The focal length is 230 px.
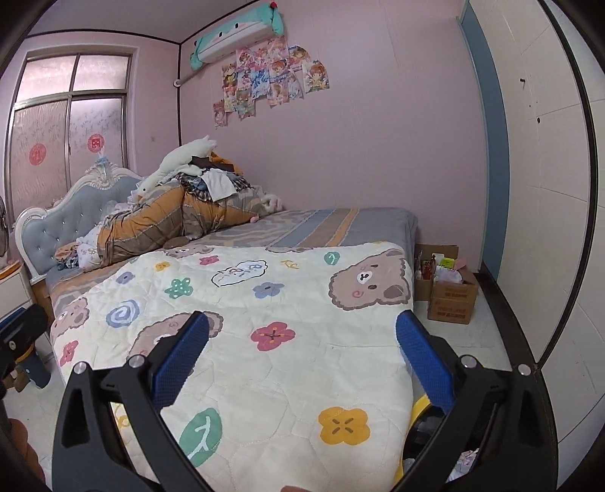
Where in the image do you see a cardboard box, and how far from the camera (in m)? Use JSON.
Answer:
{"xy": [451, 299], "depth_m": 1.100}

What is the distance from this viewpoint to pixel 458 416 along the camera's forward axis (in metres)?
0.042

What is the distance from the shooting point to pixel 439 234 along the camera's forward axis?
5.026ft

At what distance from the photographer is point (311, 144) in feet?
5.623

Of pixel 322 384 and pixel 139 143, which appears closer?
pixel 322 384

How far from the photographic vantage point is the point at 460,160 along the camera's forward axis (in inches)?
50.58

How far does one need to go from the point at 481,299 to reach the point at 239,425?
5.559 feet

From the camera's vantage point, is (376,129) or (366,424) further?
(376,129)

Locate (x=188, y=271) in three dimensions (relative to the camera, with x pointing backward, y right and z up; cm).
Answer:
(-68.7, -37.3, -8.4)

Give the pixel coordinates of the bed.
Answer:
(340,223)

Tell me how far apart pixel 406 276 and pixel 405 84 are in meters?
1.543

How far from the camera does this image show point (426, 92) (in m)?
1.212

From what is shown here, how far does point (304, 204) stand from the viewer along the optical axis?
1914mm

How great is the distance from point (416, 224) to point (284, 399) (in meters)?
1.477

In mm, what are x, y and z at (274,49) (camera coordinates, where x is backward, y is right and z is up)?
(-1500, -259, 1738)

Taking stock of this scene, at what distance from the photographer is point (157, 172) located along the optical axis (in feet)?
4.857

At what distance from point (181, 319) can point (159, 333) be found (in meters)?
0.068

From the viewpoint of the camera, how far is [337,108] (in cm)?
152.6

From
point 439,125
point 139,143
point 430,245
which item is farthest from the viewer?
point 139,143
